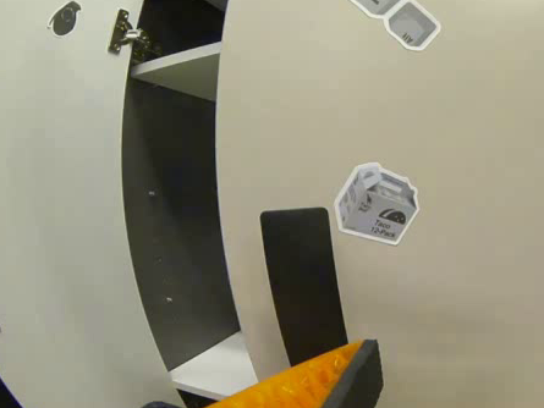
1. How much distance separates the camera from the spot at (539, 407), in millimetres? Roughly is fine.
256 millimetres.
2. How far is the spot at (506, 226) located from the spot at (197, 6), in millimetres? Roughly is fine.
559 millimetres.
3. Which sits further from the lens, the spot at (147, 139) or the spot at (410, 165)?
The spot at (147, 139).
4. Measure the straight-line distance from the spot at (147, 139) to the spot at (539, 407). Answer in millimetres. Roughly is fine.
538 millimetres.
5. depth from camera for the spot at (422, 82)
Answer in millimetres. Roughly is fine.
259 millimetres.
